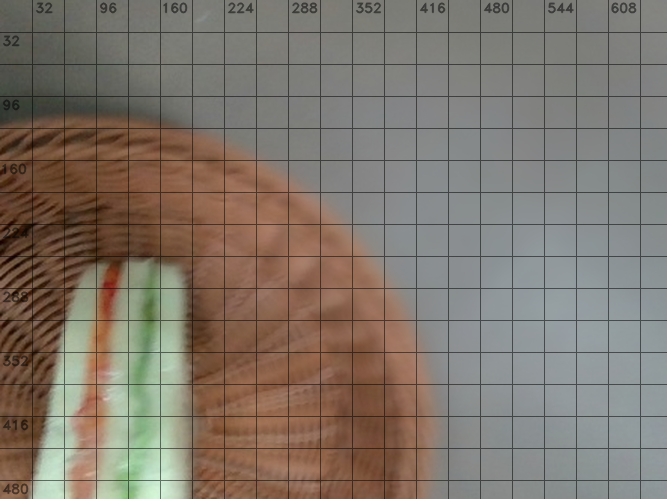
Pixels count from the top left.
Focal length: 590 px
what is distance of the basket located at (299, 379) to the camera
about 0.300 m
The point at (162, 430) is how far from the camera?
about 0.230 m
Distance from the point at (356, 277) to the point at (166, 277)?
about 0.089 m
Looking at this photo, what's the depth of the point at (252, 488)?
about 0.302 m
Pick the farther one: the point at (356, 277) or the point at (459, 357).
the point at (459, 357)
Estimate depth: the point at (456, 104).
about 0.305 m
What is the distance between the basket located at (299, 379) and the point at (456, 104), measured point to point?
about 0.163 m
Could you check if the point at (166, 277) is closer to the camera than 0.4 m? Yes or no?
yes
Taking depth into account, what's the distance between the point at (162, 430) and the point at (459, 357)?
about 0.165 m
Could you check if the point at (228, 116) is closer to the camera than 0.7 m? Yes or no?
yes
